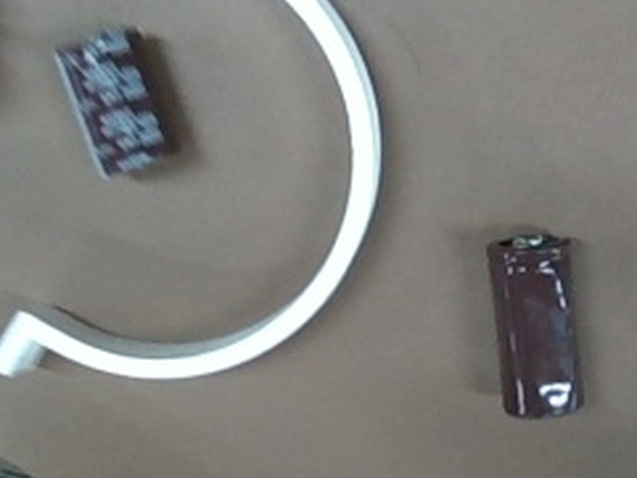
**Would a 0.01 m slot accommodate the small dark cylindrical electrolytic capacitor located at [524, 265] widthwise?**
no

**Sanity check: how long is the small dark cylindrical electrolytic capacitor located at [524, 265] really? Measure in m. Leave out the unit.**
0.065

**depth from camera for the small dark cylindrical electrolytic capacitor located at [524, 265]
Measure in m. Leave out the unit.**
0.359

